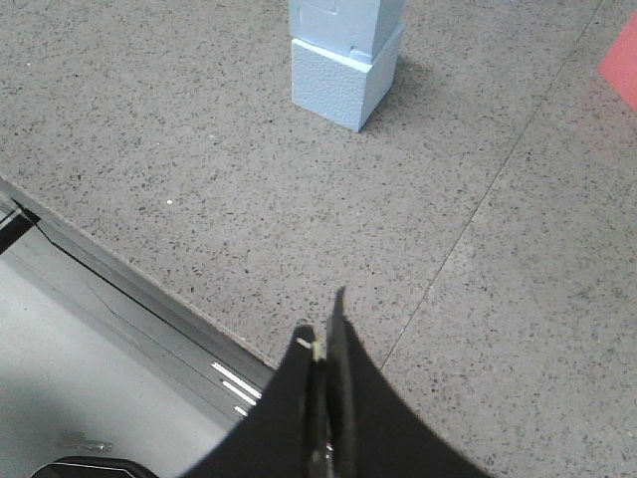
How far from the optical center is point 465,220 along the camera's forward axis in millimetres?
340

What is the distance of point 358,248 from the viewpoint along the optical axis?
0.325 metres

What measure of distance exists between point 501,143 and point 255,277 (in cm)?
21.4

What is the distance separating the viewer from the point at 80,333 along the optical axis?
1095mm

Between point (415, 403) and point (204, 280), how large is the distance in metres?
0.146

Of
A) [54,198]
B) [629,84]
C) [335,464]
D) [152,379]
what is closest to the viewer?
[335,464]

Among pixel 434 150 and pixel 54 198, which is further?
pixel 434 150

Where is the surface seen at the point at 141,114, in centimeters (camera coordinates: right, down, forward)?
(-13.2, -8.6, 37.6)

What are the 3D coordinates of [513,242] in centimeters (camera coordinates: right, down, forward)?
(13.3, 1.0, 33.2)

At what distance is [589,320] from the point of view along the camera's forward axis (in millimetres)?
307

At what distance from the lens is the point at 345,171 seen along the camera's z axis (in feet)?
1.171

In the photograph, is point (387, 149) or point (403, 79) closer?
point (387, 149)

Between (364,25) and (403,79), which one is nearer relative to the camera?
(364,25)

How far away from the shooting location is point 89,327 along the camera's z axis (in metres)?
1.103

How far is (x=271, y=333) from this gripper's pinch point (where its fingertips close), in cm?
18.2

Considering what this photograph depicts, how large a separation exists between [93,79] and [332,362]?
375mm

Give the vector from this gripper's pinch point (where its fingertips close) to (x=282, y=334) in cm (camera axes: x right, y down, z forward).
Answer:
(-2.3, 3.2, 17.7)

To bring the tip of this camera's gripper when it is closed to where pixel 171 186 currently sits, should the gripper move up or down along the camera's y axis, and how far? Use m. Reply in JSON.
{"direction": "up", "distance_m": 0.060}

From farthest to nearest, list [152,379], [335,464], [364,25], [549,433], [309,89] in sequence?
[152,379] → [309,89] → [364,25] → [549,433] → [335,464]

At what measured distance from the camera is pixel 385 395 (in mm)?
82

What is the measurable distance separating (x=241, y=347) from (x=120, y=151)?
0.172 meters

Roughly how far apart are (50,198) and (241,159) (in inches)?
5.14

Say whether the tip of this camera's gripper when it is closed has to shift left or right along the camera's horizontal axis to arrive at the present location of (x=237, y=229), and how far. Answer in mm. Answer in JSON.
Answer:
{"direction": "left", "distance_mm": 55}

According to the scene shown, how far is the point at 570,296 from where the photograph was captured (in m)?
0.315

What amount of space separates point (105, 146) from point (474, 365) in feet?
0.954

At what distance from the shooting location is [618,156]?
0.375 m

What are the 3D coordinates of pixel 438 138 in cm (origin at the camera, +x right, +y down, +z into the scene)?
(9.4, -6.8, 37.6)
